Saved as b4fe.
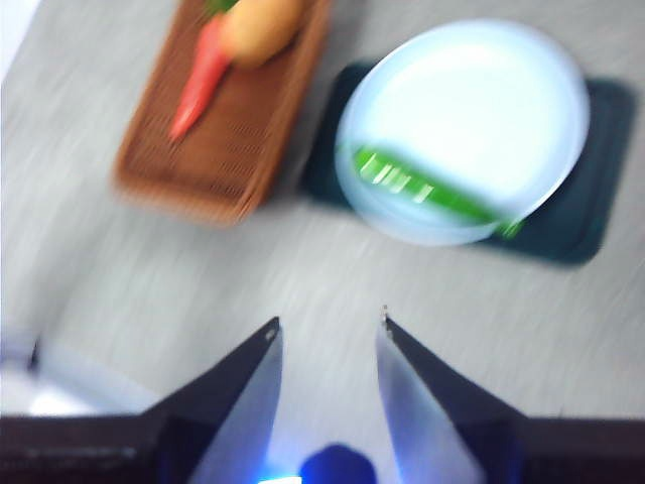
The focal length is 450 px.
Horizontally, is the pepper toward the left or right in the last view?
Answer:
Right.
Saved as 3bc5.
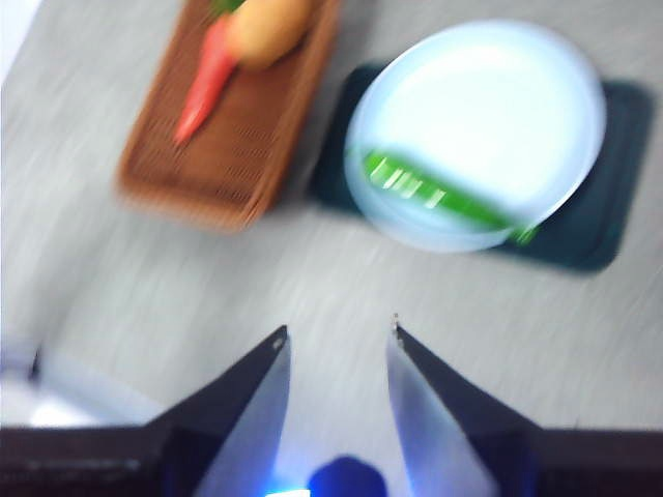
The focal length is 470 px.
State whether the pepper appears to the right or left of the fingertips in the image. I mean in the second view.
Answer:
Right.
